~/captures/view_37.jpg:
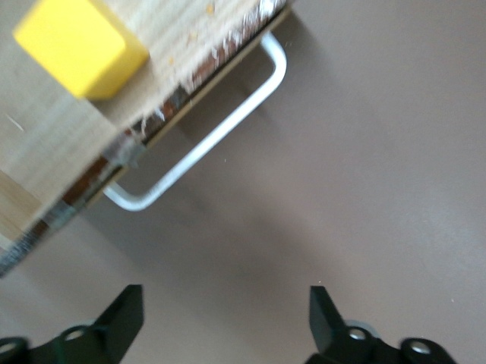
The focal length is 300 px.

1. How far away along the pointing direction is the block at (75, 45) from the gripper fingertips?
2.6 centimeters.
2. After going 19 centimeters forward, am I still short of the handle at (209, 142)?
No.
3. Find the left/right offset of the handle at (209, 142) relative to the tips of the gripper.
Left: 1.9 centimeters.
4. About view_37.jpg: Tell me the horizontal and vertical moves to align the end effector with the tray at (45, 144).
Left: 15.9 centimeters / up: 8.9 centimeters.
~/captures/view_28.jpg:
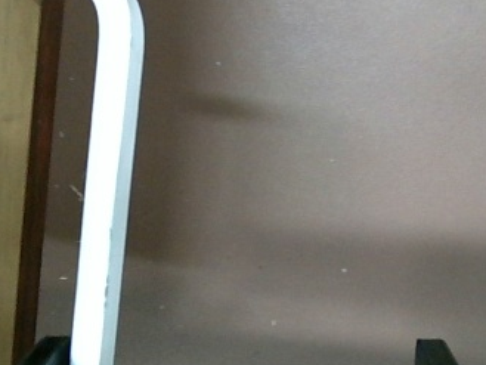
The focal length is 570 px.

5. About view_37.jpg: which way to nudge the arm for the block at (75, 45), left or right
Left.
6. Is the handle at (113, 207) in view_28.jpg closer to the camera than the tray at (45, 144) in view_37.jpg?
Yes.
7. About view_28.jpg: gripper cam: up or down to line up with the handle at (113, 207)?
Up.
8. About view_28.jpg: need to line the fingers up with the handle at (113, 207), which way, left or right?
Left.
